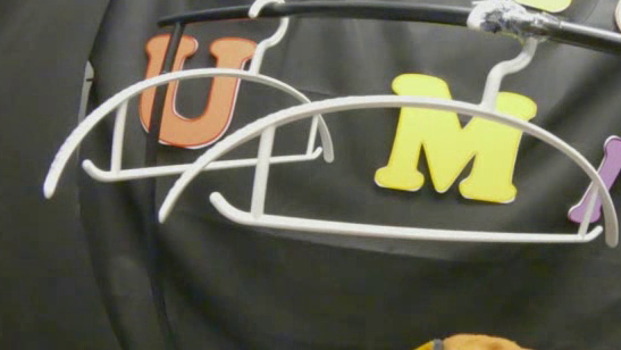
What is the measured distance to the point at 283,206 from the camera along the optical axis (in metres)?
0.79

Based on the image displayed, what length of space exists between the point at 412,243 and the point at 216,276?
0.47 m

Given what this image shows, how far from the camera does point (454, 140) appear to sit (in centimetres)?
69.0

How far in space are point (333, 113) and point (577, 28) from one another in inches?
22.96

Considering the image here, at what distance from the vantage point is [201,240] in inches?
31.54

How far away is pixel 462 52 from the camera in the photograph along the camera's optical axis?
67.4cm

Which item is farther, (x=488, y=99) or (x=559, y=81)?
(x=559, y=81)

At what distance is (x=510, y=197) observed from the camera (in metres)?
0.69

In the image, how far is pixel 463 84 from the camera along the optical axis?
68.2 cm

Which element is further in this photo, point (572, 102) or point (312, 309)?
point (312, 309)

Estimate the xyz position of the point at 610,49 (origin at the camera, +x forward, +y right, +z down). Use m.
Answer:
(0.153, 0.173, -0.094)

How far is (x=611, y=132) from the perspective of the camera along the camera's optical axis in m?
0.61

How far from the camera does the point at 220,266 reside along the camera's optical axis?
80.6 centimetres

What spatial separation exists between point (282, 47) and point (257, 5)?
481 millimetres

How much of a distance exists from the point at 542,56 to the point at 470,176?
0.35 metres

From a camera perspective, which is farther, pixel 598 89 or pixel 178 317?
pixel 178 317

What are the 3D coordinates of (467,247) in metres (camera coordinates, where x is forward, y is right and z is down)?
(0.710, 0.328, 0.179)
